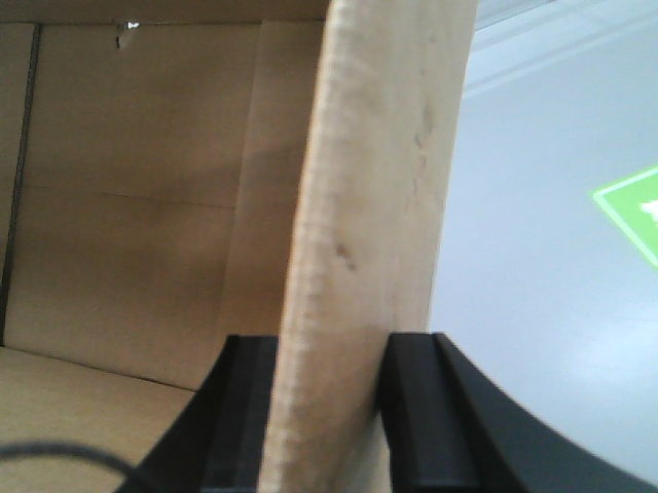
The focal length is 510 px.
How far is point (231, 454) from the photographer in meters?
0.072

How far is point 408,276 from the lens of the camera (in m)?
0.142

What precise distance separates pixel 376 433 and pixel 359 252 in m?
0.044

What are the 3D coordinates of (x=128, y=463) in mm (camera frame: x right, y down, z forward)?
(-94, 112, 243)

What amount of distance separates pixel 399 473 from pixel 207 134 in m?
0.320

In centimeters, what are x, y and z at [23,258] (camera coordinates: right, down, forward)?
(-23.5, 2.3, 39.7)

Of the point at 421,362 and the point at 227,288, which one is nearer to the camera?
the point at 421,362

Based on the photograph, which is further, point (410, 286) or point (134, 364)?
point (134, 364)

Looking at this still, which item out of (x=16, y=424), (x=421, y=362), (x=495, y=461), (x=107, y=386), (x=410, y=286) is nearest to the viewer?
(x=495, y=461)

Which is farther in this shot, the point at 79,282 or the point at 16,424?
the point at 79,282

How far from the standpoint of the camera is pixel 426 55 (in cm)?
12.9

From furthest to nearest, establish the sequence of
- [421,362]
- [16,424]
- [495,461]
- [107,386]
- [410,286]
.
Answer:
[107,386] > [16,424] > [410,286] > [421,362] > [495,461]

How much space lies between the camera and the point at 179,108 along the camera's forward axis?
37.0cm

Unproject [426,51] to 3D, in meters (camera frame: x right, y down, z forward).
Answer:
(0.025, -0.045, 0.129)

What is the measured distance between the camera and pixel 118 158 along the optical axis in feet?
1.249

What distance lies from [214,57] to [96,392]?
0.241m

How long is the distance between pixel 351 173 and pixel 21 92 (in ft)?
1.356

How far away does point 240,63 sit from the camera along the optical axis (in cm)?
35.6

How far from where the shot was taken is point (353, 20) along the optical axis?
0.079m

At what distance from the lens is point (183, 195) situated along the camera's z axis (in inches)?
14.38

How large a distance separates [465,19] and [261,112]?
0.182m

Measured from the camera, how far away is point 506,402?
83 mm

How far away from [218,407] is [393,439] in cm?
3.0
